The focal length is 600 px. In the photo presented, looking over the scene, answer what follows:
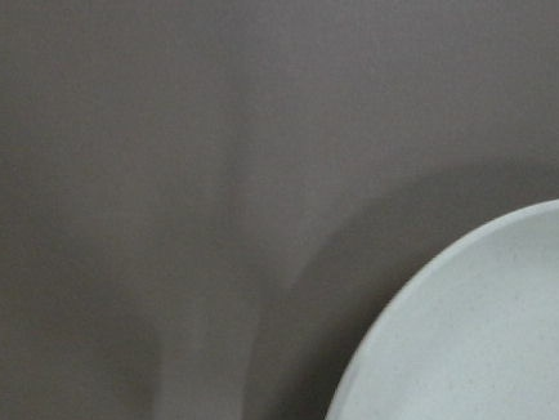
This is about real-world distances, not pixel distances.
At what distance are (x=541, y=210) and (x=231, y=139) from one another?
3.92 inches

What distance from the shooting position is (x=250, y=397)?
18.7 cm

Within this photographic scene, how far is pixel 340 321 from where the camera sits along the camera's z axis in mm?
195

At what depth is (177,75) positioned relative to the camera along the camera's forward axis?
183mm

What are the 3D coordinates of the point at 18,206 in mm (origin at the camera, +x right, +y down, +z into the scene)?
(-74, -1, 171)

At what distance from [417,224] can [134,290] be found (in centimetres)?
9.5

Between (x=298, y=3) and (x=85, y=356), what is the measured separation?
12.8cm

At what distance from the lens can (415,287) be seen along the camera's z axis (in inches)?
7.25

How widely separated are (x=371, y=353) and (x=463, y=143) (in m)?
0.080

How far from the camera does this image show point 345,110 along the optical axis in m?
0.198

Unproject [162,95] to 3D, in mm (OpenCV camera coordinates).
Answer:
(-36, -35, 182)

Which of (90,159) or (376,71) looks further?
(376,71)

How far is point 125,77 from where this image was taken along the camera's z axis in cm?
17.9

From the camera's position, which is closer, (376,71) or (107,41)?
(107,41)

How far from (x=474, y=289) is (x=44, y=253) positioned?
136 mm

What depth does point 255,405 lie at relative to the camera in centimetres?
18.7

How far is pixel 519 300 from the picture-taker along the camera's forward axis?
0.207 m

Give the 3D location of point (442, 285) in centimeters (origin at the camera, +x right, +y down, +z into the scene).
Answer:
(5.2, 2.4, 19.2)

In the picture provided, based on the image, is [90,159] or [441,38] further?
[441,38]

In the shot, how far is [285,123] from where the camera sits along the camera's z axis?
19.2 centimetres

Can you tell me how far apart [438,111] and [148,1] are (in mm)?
102
